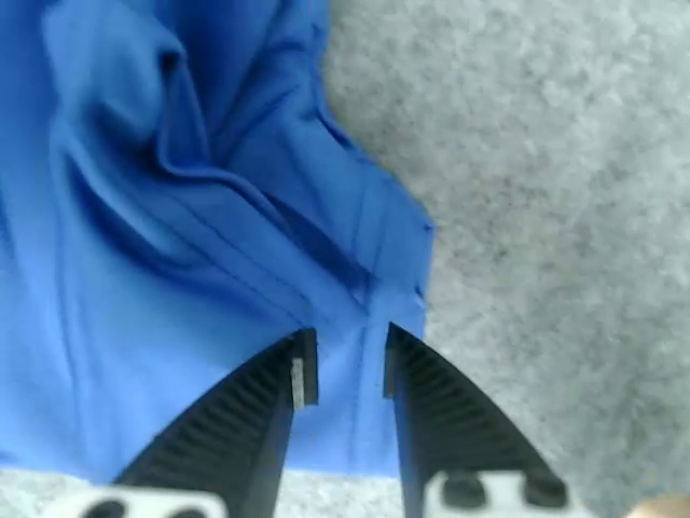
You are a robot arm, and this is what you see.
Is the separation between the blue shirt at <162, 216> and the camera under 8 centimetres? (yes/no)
No
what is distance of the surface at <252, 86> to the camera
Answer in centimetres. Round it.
12 centimetres
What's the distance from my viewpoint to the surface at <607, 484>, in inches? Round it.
7 inches
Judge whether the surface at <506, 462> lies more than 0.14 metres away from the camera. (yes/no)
No
